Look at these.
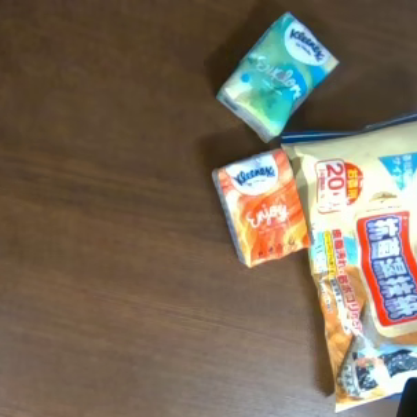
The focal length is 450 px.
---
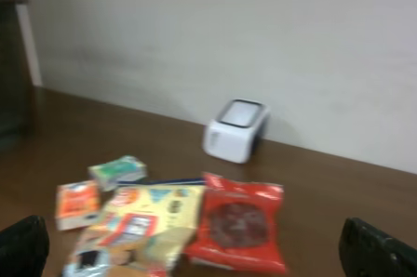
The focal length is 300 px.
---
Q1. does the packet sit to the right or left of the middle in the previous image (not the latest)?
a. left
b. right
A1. b

